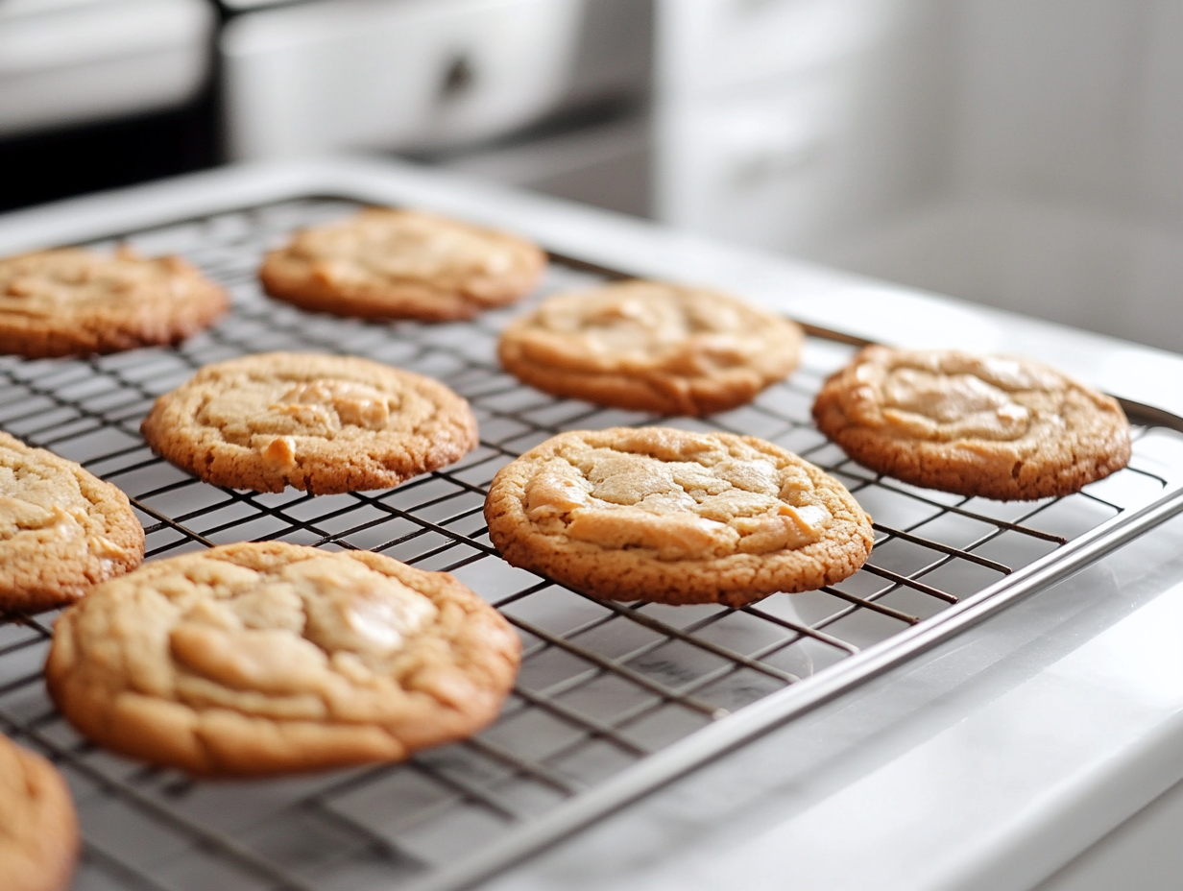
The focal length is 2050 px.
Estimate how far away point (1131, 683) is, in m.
0.382
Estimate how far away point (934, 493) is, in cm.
46.8
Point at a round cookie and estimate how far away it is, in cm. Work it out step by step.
Location: (279, 660)
Opposite edges: (45, 666), (517, 656)
Size in pixels = sqrt((517 - 45)^2 + (666 - 656)^2) = 472 px
Physical size ≈ 8.4 cm
Depth = focal length * physical size / size in pixels = 2050 * 8.4 / 472 = 36.5 cm
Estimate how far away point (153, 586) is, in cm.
38.7
